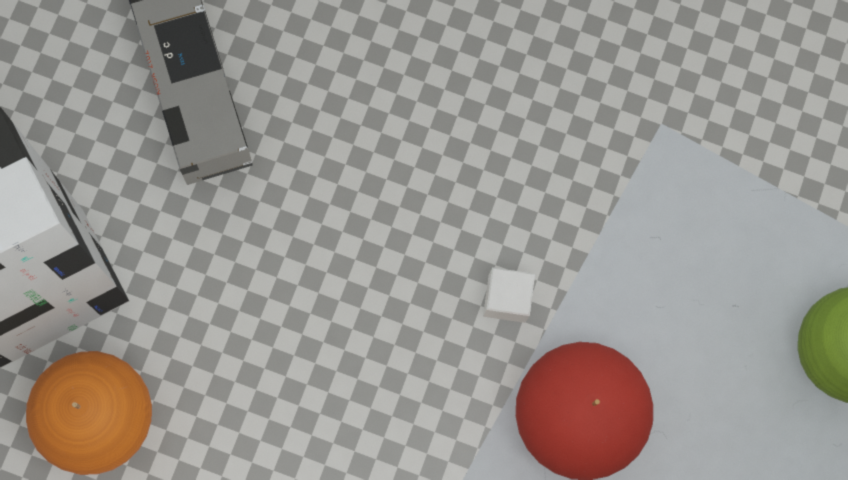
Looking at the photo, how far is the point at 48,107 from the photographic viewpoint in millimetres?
856

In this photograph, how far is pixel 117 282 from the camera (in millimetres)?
810

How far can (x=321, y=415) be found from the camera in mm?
822

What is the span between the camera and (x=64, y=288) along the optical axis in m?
0.738

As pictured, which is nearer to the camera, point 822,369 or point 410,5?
point 822,369

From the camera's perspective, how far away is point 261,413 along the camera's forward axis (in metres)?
0.821

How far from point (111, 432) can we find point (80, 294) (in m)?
0.076

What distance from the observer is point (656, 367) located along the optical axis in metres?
0.836

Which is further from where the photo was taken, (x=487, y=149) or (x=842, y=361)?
(x=487, y=149)

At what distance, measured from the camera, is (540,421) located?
766 millimetres

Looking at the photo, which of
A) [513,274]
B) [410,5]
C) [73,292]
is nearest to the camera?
[73,292]

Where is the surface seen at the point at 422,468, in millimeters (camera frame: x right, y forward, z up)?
(-1, 818, -132)

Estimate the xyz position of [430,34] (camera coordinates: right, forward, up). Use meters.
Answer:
(0.004, 0.877, 0.128)

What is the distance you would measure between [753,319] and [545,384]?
0.508ft

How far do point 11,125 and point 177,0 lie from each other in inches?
8.07

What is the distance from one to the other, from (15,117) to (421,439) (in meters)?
0.313

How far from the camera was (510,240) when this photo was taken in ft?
2.789
